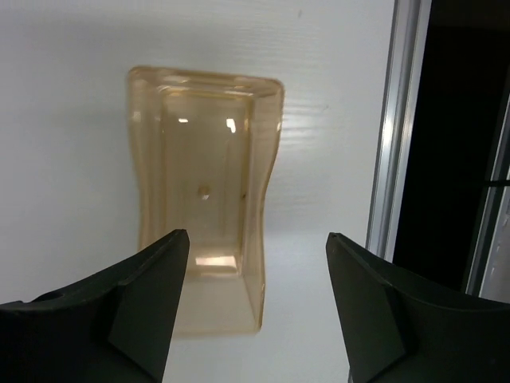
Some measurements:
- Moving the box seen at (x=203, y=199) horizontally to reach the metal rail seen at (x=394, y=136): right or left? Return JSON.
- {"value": "right"}
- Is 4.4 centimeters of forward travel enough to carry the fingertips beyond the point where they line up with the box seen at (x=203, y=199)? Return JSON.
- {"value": false}
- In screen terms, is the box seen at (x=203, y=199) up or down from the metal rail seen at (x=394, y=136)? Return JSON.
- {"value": "down"}
